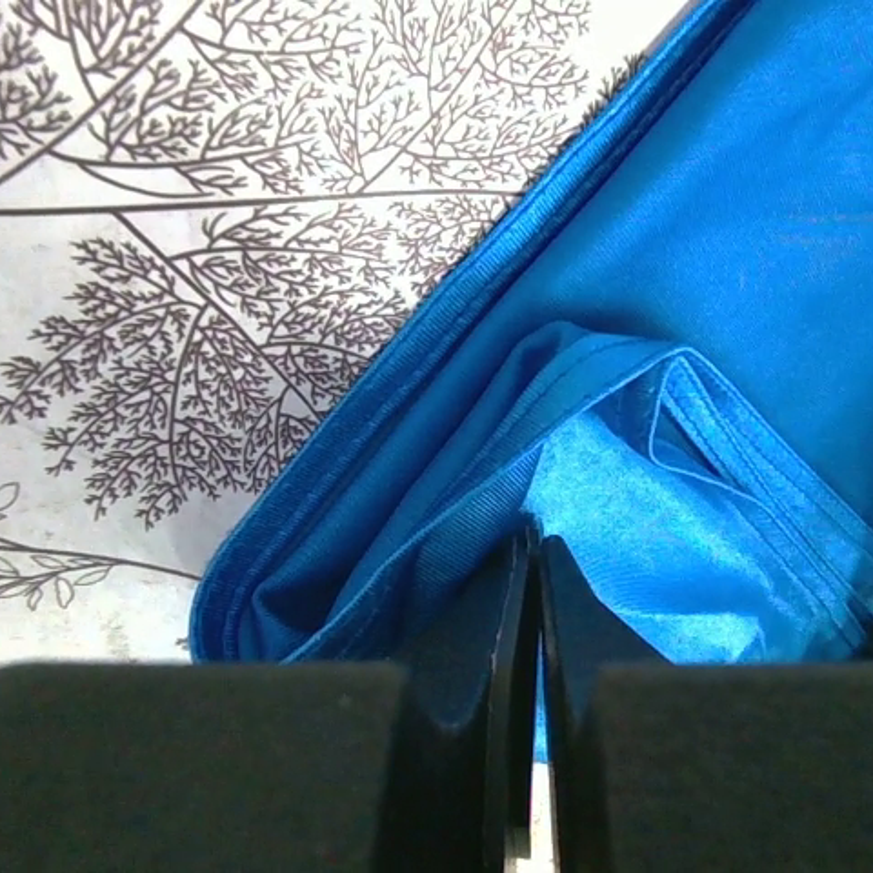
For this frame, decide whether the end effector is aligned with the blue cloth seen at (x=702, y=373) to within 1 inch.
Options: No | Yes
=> No
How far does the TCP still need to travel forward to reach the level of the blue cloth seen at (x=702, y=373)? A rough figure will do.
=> 1 inch
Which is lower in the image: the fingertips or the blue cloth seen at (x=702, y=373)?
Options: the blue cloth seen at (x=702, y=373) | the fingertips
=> the fingertips
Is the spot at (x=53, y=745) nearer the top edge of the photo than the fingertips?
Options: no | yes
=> no
